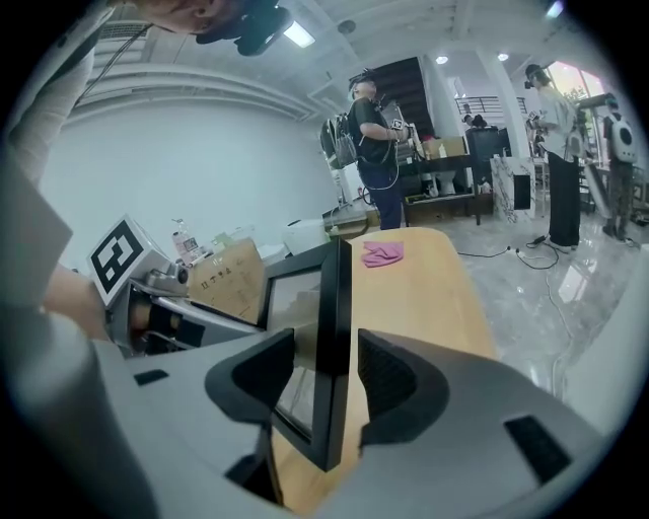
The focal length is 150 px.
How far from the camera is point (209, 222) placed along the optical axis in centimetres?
131.1

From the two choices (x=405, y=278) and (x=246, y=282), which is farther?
(x=246, y=282)

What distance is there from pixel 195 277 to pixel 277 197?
1732 millimetres

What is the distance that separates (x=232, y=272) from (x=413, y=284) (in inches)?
35.51

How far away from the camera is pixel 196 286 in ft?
2.15

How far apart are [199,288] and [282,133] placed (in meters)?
2.81

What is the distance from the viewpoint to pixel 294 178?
7.938 ft

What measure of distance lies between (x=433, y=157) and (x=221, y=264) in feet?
8.58

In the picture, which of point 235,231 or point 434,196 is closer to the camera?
point 235,231

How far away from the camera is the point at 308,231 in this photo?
75.50 inches

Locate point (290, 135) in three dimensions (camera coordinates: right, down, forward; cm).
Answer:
(-60.7, -231.0, 238.0)

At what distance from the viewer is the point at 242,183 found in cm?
162.6

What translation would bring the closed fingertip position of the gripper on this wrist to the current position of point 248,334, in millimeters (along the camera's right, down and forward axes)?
(-59, 14, 14)

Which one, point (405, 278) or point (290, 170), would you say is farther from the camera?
point (290, 170)

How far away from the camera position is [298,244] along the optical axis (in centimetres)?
204.5

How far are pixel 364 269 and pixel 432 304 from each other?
0.26 meters

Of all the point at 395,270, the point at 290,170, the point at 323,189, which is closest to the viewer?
the point at 395,270

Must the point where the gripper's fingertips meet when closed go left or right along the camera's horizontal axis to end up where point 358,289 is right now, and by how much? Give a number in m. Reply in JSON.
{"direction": "right", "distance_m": 0.110}

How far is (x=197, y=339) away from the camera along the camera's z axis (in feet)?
0.31

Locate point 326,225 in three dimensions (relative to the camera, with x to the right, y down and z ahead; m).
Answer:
(0.054, -0.605, 2.751)

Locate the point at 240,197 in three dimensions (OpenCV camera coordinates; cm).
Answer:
(-96.5, -72.4, 160.6)

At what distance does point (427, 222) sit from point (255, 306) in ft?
7.75

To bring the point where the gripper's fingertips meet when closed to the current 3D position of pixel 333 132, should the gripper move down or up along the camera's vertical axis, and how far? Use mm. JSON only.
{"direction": "up", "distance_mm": 1027}

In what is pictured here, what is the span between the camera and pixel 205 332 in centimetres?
9.9

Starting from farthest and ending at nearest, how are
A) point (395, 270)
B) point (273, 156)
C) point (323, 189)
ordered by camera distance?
point (323, 189) → point (273, 156) → point (395, 270)

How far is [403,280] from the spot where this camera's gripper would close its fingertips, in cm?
37.6

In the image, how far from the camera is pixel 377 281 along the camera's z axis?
437mm
